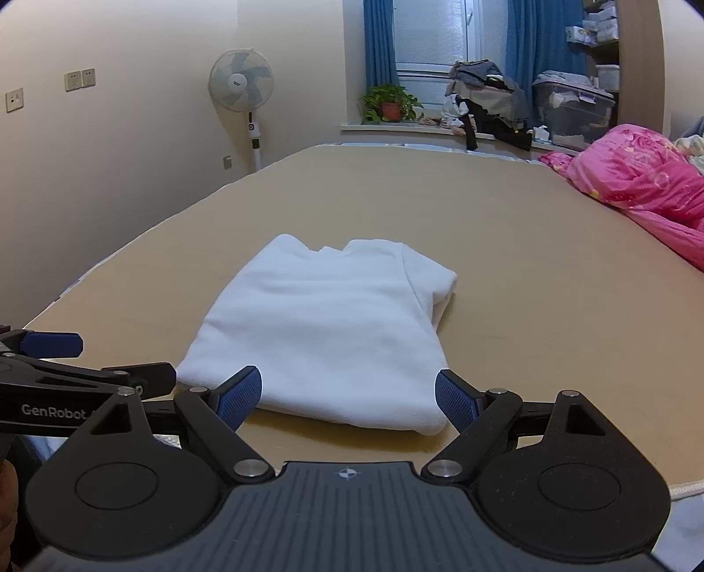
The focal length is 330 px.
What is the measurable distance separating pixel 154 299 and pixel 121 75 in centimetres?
159.5

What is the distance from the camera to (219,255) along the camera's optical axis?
0.56 metres

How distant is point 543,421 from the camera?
0.08m

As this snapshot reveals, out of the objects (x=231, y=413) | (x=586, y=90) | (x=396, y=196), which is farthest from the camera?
(x=586, y=90)

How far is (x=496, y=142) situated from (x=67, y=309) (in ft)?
7.29

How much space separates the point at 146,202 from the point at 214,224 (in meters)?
1.24

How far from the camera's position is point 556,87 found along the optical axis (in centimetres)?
151.4

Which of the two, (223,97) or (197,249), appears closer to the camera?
(197,249)

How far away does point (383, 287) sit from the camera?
1.144ft

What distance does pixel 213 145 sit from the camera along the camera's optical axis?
1924 millimetres

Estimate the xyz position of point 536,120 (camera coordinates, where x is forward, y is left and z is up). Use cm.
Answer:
(192.2, -138.2, 132.2)

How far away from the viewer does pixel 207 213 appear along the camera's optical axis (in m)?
0.78

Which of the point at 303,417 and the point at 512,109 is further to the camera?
the point at 512,109

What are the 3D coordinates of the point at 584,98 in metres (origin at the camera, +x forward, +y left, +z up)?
(1.421, -1.492, 1.269)

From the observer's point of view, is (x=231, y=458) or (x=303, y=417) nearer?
(x=231, y=458)

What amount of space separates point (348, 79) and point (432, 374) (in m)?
2.28

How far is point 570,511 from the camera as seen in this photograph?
3.9cm

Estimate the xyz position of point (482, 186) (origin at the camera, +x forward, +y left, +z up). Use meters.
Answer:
(0.909, -0.399, 0.338)

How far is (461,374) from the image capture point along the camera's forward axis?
319 mm

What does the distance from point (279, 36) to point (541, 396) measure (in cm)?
247.7

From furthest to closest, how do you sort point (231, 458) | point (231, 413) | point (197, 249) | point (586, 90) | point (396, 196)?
1. point (586, 90)
2. point (396, 196)
3. point (197, 249)
4. point (231, 413)
5. point (231, 458)

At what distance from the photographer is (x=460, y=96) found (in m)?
1.86

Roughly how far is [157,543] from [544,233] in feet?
2.50
